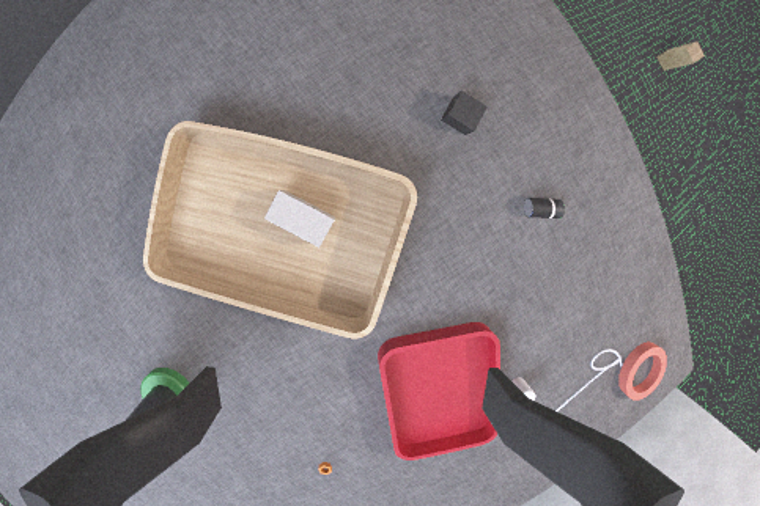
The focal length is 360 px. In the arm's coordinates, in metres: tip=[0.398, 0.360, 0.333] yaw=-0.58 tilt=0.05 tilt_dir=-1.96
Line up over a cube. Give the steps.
Cube: at (463, 113)
Spot straight below the gripper: (349, 249)
Gap right in the picture ≈ 0.127 m
Gap up in the picture ≈ 0.167 m
Picture right, in the arm's axes = (cos(yaw), sin(yaw)) = (cos(-0.58), sin(-0.58)) = (0.836, -0.548)
Picture up, in the arm's axes = (-sin(yaw), cos(yaw)) = (0.548, 0.836)
Move = gap right × picture right + gap up × picture up = 0.127 × (0.836, -0.548) + 0.167 × (0.548, 0.836) = (0.198, 0.070) m
New position = tip + move = (0.398, 0.360) + (0.198, 0.070) = (0.596, 0.430) m
Distance to move = √(0.198² + 0.070²) = 0.210 m
Already lined up (within 0.02 m)? 0.210 ≥ 0.02, so no
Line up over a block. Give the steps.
Block: at (299, 217)
Spot straight below the gripper: (349, 249)
Gap right in the picture ≈ -0.055 m
Gap up in the picture ≈ 0.043 m
Picture right, in the arm's axes = (cos(yaw), sin(yaw)) = (cos(-0.58), sin(-0.58)) = (0.836, -0.548)
Picture up, in the arm's axes = (-sin(yaw), cos(yaw)) = (0.548, 0.836)
Move = gap right × picture right + gap up × picture up = -0.055 × (0.836, -0.548) + 0.043 × (0.548, 0.836) = (-0.022, 0.066) m
New position = tip + move = (0.398, 0.360) + (-0.022, 0.066) = (0.376, 0.426) m
Distance to move = √((-0.022)² + 0.066²) = 0.070 m
Already lined up (within 0.02 m)? 0.070 ≥ 0.02, so no
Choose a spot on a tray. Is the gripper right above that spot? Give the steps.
Tray: at (438, 388)
Spot straight below the gripper: (349, 249)
Gap right in the picture ≈ 0.127 m
Gap up in the picture ≈ -0.199 m
Picture right, in the arm's axes = (cos(yaw), sin(yaw)) = (cos(-0.58), sin(-0.58)) = (0.836, -0.548)
Picture up, in the arm's axes = (-sin(yaw), cos(yaw)) = (0.548, 0.836)
Move = gap right × picture right + gap up × picture up = 0.127 × (0.836, -0.548) + (-0.199) × (0.548, 0.836) = (-0.003, -0.236) m
New position = tip + move = (0.398, 0.360) + (-0.003, -0.236) = (0.395, 0.124) m
Distance to move = √((-0.003)² + (-0.236)²) = 0.236 m
Lined up (within 0.02 m)? 0.236 ≥ 0.02, so no
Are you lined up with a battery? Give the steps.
Battery: at (543, 208)
Spot straight below the gripper: (349, 249)
Gap right in the picture ≈ 0.242 m
Gap up in the picture ≈ 0.064 m
Picture right, in the arm's axes = (cos(yaw), sin(yaw)) = (cos(-0.58), sin(-0.58)) = (0.836, -0.548)
Picture up, in the arm's axes = (-sin(yaw), cos(yaw)) = (0.548, 0.836)
Move = gap right × picture right + gap up × picture up = 0.242 × (0.836, -0.548) + 0.064 × (0.548, 0.836) = (0.237, -0.079) m
New position = tip + move = (0.398, 0.360) + (0.237, -0.079) = (0.635, 0.281) m
Distance to move = √(0.237² + (-0.079)²) = 0.250 m
Lined up (within 0.02 m)? 0.250 ≥ 0.02, so no
